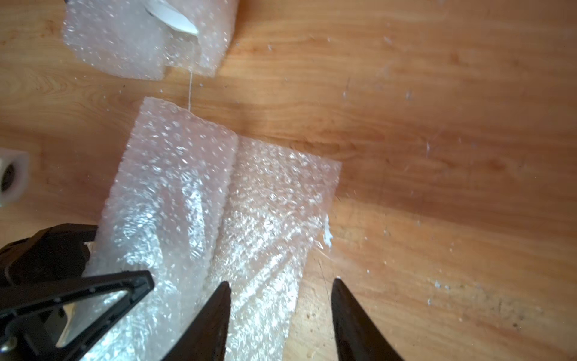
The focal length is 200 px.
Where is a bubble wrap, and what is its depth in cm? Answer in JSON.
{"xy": [115, 36], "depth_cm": 19.0}
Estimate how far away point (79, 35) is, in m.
0.187
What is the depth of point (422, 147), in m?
0.164
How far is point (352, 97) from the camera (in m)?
0.180
